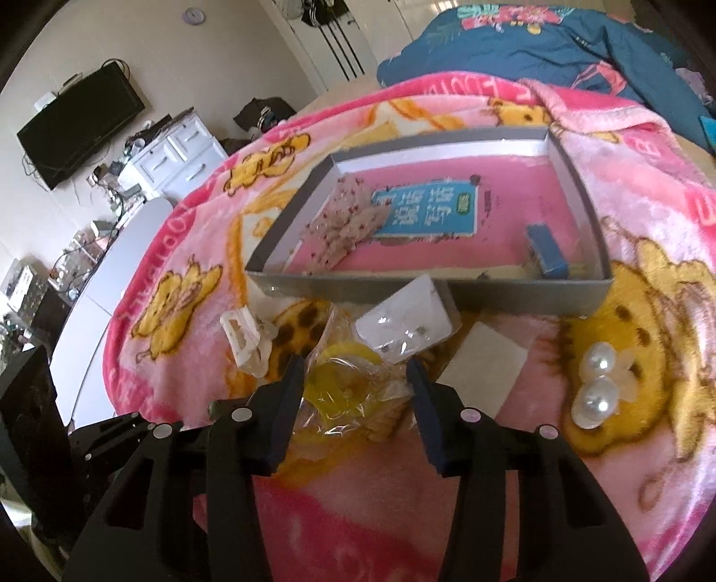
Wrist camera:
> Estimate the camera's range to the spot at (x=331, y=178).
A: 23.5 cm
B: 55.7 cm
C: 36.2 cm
C
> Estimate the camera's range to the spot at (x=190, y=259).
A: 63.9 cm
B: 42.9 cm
B
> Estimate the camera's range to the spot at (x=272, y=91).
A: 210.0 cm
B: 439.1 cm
A
